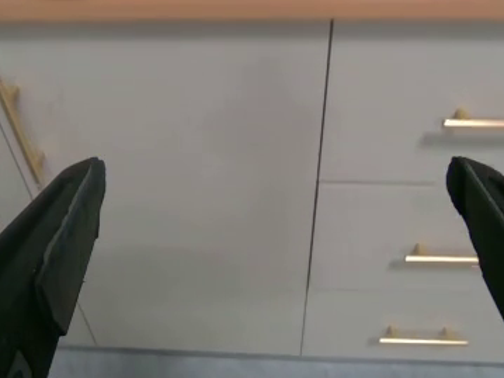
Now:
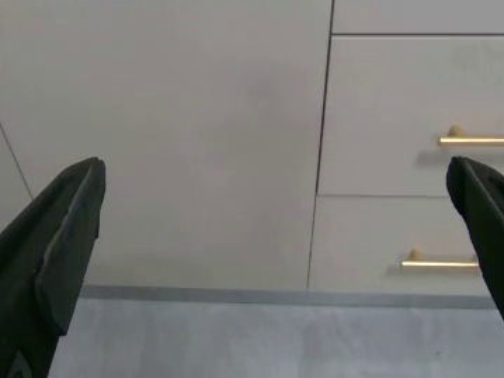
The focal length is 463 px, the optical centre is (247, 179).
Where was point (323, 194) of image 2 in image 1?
[313, 285]
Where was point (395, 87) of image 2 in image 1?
[370, 216]
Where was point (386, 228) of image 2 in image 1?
[367, 308]
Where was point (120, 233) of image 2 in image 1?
[142, 307]
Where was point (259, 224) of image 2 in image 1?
[259, 304]
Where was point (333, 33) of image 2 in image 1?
[319, 181]
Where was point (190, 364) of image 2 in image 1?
out of view
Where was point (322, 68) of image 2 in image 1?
[311, 203]
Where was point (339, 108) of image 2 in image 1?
[325, 229]
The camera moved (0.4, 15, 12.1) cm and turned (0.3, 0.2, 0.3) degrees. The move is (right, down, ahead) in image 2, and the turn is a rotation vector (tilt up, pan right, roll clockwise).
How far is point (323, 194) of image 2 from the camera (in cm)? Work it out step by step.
Match in image 1: (313, 285)
Lens distortion: small
Corrected for the turn = (313, 285) rotated by (-0.3, -0.2, -0.3) degrees = (312, 287)
Parallax in y = 287 − 194 = 93 px
Pixels from centre = 287 − 179 = 108 px
Depth = (focal length × move down − pixels from centre × move ahead) ÷ parallax = (463 × 15 − 108 × 12.1) ÷ 93 = (6945 − 1306.8) ÷ 93 = 5638.2 ÷ 93 = 60.6 cm
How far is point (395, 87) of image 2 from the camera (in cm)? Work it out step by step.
Match in image 1: (370, 216)
Lens distortion: small
Corrected for the turn = (370, 216) rotated by (-0.3, -0.2, -0.3) degrees = (369, 218)
Parallax in y = 218 − 87 = 131 px
Pixels from centre = 218 − 179 = 39 px
Depth = (focal length × move down − pixels from centre × move ahead) ÷ parallax = (463 × 15 − 39 × 12.1) ÷ 131 = (6945 − 471.9) ÷ 131 = 6473.1 ÷ 131 = 49.4 cm
